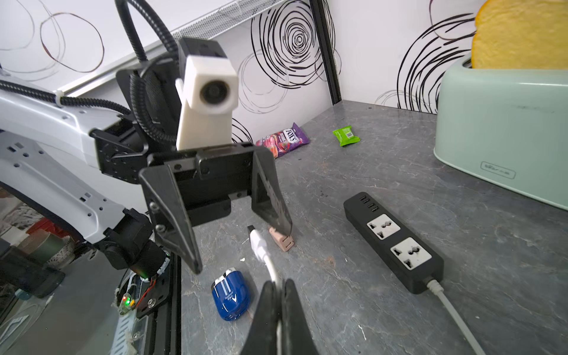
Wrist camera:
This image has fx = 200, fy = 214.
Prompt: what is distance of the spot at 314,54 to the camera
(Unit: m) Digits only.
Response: 0.752

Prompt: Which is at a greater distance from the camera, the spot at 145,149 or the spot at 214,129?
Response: spot at 145,149

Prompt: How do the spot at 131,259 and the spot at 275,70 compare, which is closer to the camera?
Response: spot at 131,259

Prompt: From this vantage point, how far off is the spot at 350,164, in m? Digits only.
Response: 0.485

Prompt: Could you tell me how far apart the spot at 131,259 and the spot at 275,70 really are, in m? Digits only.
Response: 0.666

